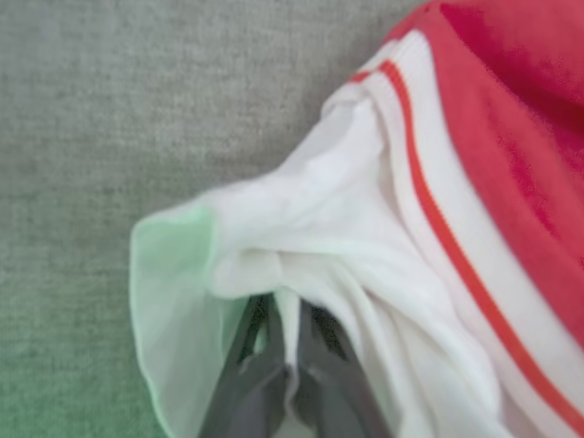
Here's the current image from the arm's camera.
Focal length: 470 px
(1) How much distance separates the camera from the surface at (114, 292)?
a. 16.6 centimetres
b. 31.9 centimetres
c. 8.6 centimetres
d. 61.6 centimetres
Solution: c
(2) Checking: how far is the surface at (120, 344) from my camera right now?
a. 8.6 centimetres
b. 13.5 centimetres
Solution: a
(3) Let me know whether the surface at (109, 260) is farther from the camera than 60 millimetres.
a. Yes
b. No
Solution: a
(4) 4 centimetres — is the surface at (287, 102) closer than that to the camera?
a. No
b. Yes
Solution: a
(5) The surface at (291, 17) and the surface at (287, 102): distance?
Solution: 1.9 centimetres
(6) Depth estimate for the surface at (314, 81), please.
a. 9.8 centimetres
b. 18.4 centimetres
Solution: a
